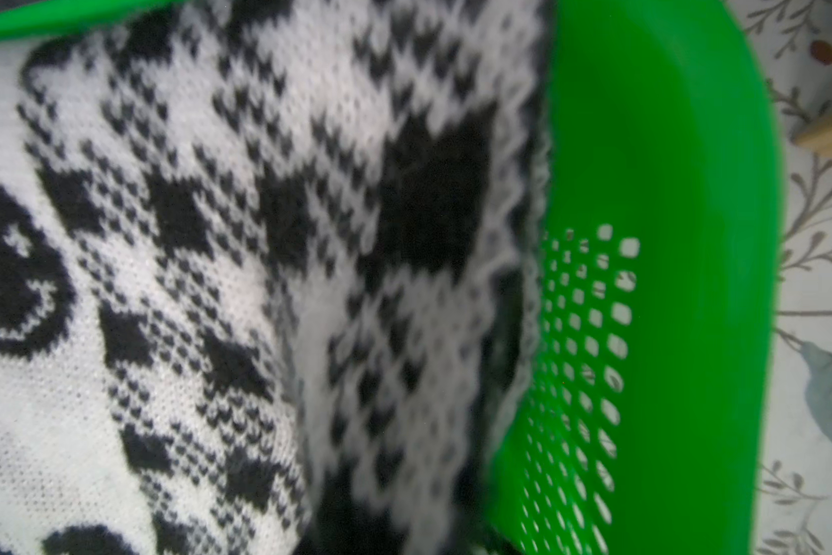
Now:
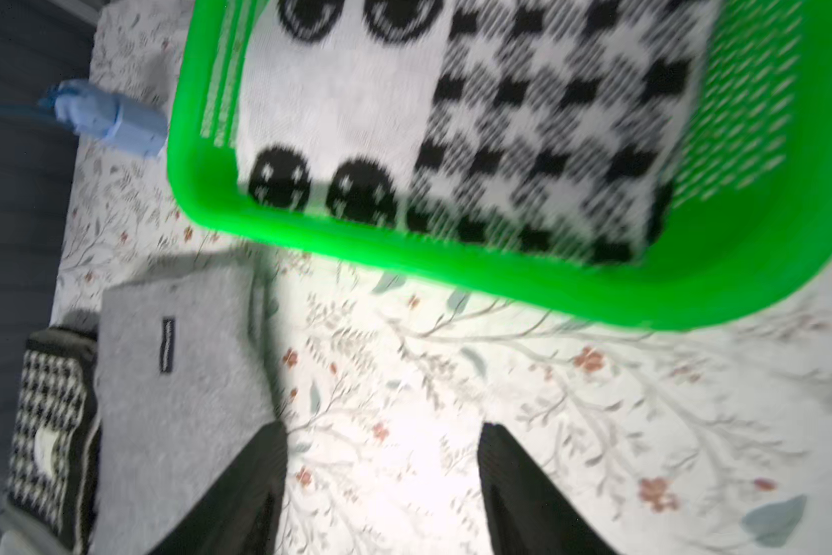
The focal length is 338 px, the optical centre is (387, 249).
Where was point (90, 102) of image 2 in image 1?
out of view
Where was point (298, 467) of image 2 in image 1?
out of view
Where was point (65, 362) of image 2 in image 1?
out of view
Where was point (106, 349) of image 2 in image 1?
out of view
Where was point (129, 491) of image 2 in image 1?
out of view
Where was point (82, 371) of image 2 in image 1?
out of view
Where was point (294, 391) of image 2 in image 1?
out of view
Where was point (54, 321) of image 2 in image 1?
out of view
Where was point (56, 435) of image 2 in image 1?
out of view
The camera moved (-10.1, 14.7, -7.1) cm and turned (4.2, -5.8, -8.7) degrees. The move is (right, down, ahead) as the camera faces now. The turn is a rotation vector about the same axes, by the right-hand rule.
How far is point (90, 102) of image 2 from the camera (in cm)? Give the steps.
Match in image 1: out of view, so can't triangulate
Estimated depth ≈ 36.4 cm
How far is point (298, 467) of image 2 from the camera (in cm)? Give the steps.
Match in image 1: out of view, so can't triangulate
Estimated depth ≈ 30.9 cm
